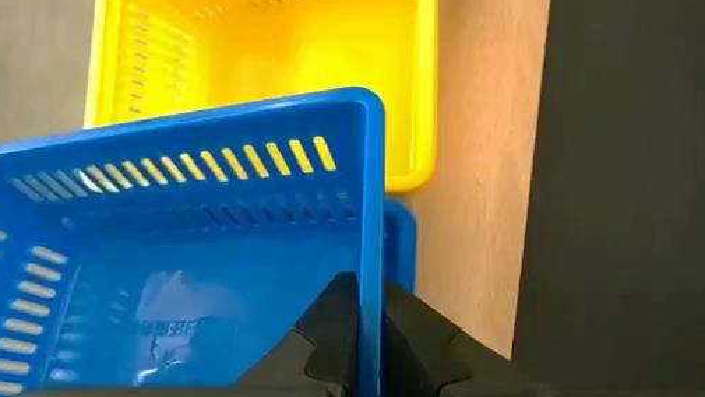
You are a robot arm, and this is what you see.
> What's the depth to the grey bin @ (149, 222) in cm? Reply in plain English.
The camera can't see the grey bin from here.
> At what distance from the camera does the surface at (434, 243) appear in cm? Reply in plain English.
Close to 22.2 cm.
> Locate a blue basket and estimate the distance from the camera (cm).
(150, 280), 16.5 cm
